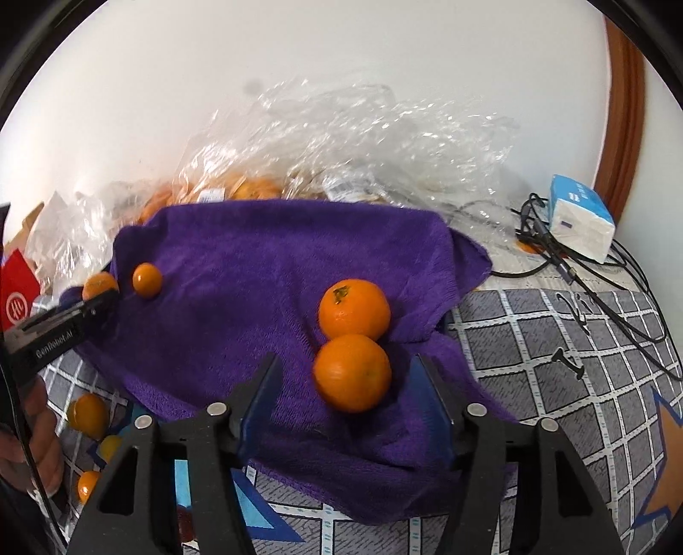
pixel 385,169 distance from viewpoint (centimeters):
26.2
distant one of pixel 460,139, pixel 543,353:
pixel 460,139
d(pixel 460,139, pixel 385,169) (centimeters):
10.1
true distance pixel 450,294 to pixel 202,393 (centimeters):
16.4
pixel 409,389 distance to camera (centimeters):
13.1
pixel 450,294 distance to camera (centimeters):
14.7
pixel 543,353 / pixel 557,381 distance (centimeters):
2.3
